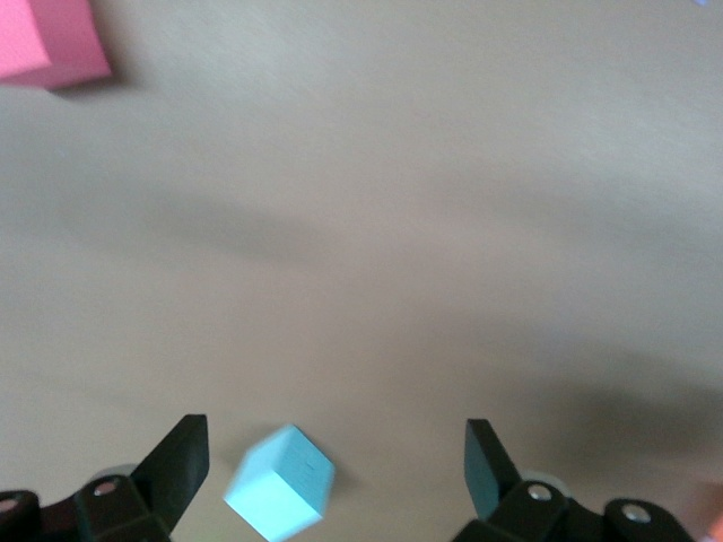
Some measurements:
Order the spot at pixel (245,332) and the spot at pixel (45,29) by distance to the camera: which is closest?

The spot at pixel (45,29)

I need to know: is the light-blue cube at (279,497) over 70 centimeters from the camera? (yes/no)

No

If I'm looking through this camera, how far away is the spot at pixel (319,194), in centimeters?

33.5 centimeters

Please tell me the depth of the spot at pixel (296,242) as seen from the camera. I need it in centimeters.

34.9 centimeters

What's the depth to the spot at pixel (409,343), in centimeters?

36.7 centimeters

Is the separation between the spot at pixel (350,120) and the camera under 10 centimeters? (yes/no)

No

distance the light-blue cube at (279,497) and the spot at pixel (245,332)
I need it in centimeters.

14.0 centimeters

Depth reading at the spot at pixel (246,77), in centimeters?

31.3 centimeters

